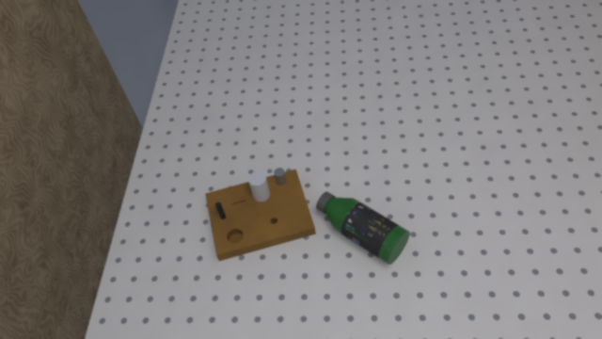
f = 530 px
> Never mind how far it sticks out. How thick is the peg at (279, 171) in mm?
16
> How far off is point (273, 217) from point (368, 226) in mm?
144
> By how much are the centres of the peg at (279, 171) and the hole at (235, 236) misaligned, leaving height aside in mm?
112
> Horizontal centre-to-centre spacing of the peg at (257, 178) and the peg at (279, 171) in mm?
37
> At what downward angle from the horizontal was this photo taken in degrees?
52
